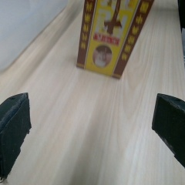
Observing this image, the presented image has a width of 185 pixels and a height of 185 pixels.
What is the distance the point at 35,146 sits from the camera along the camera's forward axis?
0.15m

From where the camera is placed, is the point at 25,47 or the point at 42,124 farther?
the point at 25,47

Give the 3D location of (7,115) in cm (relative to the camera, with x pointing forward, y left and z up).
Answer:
(6.3, 3.3, -0.9)

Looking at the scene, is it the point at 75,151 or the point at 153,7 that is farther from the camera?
the point at 153,7

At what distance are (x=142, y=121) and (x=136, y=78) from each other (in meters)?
0.06

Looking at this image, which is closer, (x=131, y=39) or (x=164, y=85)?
(x=131, y=39)

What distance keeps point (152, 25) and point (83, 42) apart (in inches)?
7.38

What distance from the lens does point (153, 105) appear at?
203 mm

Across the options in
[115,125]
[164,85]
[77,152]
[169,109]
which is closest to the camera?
[169,109]

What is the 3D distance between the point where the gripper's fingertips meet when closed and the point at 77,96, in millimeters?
79

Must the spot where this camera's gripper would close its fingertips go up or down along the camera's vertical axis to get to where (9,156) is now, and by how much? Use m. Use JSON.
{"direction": "down", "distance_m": 0.017}

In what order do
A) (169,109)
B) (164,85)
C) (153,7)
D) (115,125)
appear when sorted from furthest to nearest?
1. (153,7)
2. (164,85)
3. (115,125)
4. (169,109)

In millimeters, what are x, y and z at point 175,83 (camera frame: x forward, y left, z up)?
(231, -109, 12)

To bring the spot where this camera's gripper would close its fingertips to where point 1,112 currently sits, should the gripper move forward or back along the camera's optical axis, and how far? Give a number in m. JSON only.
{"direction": "back", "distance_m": 0.050}

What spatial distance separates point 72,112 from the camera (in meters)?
0.18

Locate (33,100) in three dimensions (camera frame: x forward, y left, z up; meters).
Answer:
(0.178, 0.065, -0.009)

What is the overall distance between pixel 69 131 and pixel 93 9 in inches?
4.69

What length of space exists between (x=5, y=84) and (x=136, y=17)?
0.503 ft

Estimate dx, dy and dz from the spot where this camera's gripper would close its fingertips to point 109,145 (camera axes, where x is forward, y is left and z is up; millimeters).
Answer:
(50, -17, -43)

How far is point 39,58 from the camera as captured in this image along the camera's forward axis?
21.8cm

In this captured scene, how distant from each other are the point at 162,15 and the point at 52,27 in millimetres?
222

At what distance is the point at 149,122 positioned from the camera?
0.19 m

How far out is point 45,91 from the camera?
0.19 m

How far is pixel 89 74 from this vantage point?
21.5 cm

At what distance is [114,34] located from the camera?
172 mm

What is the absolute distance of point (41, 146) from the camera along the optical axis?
15.0cm

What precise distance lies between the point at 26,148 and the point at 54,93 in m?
0.07
